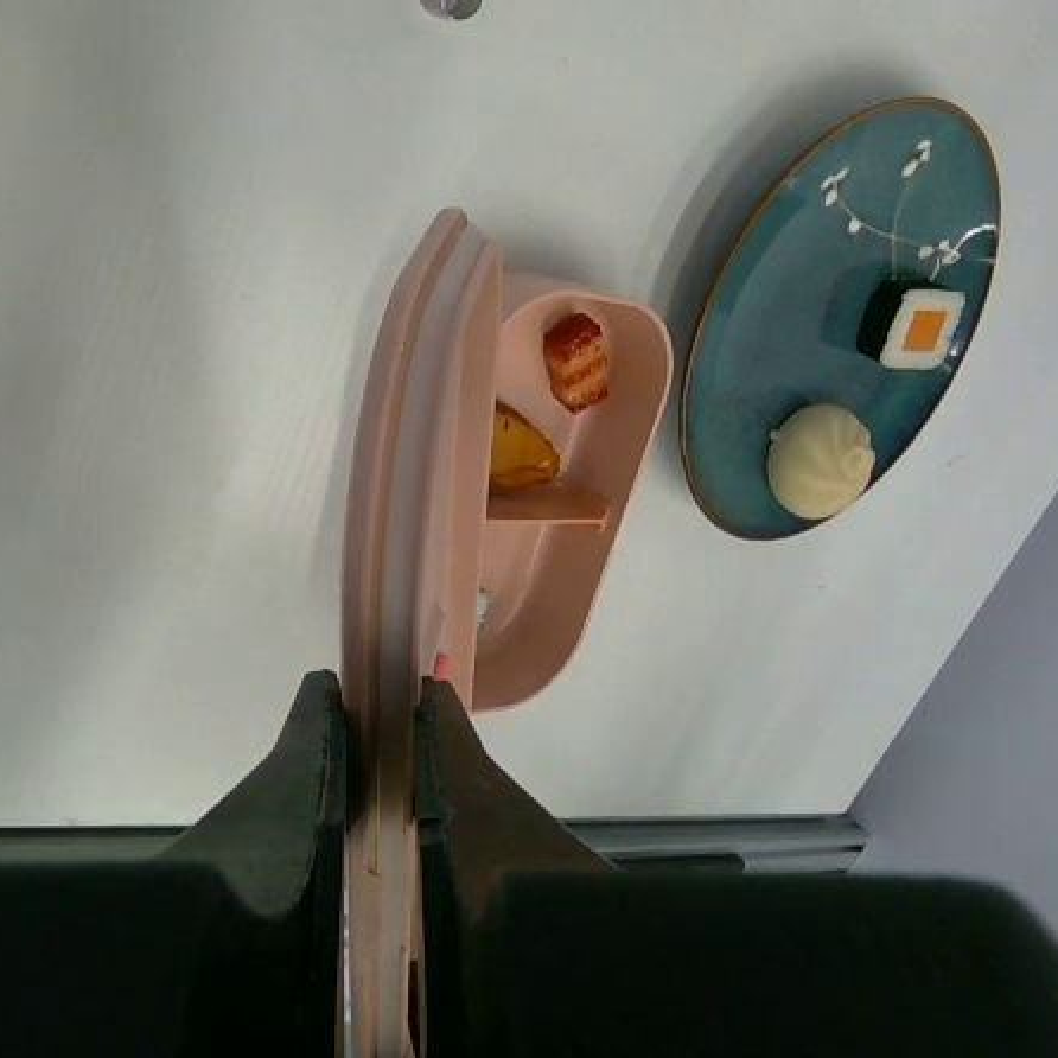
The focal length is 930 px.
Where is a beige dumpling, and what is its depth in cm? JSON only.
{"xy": [819, 468], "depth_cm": 46.4}
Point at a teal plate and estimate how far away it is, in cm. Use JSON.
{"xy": [893, 195], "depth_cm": 43.7}
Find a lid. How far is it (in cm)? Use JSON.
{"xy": [418, 475], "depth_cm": 12.7}
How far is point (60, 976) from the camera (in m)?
0.03
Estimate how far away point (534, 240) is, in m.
0.37
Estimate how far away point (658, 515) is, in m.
0.48
